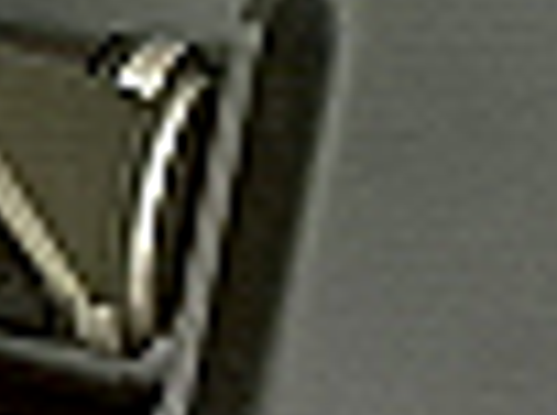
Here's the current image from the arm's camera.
In camera coordinates, the surface at [398, 180] has a depth of 407 mm.
From the lens, the surface at [376, 245] is about 406 mm away.
Along the camera's viewing axis, the surface at [191, 103] is 367 mm out.
The segment joining the surface at [267, 387] and the surface at [398, 180] has a length of 96 mm.
